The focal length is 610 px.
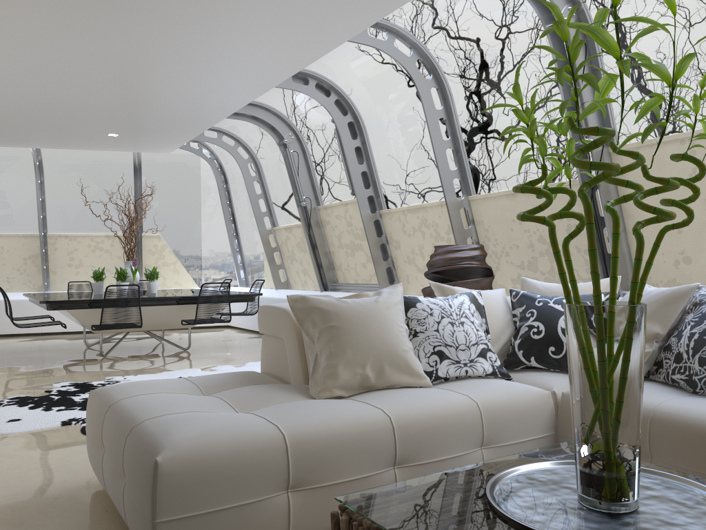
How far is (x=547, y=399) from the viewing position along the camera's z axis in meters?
2.84

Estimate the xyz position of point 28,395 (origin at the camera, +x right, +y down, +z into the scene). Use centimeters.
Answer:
(-279, 112, 525)

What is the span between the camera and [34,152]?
981cm

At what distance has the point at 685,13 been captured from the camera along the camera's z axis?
392cm

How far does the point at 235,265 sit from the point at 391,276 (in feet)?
15.5

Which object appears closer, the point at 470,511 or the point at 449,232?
the point at 470,511

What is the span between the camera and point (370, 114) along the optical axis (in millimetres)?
6957

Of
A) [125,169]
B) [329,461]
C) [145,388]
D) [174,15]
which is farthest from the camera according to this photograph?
[125,169]

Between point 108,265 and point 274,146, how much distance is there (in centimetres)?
406

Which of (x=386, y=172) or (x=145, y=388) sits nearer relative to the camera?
(x=145, y=388)

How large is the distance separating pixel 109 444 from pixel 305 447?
89cm

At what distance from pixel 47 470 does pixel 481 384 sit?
2304 mm

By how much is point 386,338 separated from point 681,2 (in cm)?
302

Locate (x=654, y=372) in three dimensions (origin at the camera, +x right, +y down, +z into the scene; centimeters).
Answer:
(143, 51, 291)

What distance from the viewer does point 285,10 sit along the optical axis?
4.39 m

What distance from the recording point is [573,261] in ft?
16.9

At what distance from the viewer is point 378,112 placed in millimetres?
6829

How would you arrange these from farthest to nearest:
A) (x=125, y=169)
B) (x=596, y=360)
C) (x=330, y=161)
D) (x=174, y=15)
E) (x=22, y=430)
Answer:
(x=125, y=169), (x=330, y=161), (x=174, y=15), (x=22, y=430), (x=596, y=360)

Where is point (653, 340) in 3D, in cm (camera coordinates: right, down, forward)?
(142, 36, 289)

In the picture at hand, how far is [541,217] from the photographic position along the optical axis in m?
1.59

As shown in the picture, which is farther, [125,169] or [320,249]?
[125,169]

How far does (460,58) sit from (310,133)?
3.04m

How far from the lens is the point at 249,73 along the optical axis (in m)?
5.77
